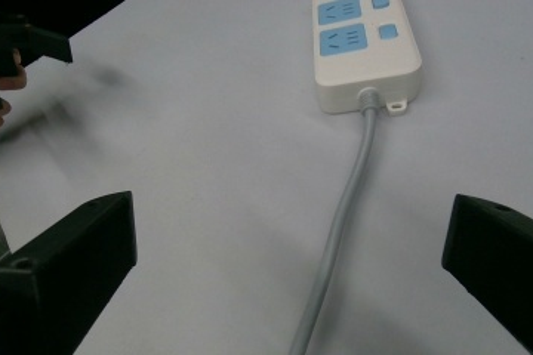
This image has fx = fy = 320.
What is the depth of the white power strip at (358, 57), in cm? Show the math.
True size ≈ 7.1 cm
Edge pixels: (314, 57), (419, 57)
Apparent size = 419 − 314 = 105 px
Depth = focal length × true size / apparent size = 320 × 7.1 / 105 = 21.6 cm
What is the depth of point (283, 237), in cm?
19.8
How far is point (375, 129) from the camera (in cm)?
22.2
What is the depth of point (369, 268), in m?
0.172
